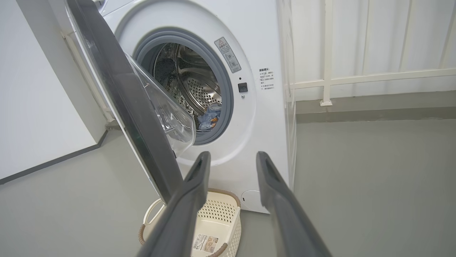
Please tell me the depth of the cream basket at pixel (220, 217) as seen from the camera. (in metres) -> It's 0.594 metres away.
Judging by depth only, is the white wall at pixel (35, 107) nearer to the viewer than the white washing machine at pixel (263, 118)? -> No.
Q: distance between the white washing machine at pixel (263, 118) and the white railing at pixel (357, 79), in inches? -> Around 33.3 inches.
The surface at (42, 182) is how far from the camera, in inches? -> Somewhere near 46.1 inches.
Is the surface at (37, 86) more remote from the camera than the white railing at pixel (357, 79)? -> Yes.
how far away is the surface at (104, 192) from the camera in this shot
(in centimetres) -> Depth: 91.1 centimetres.
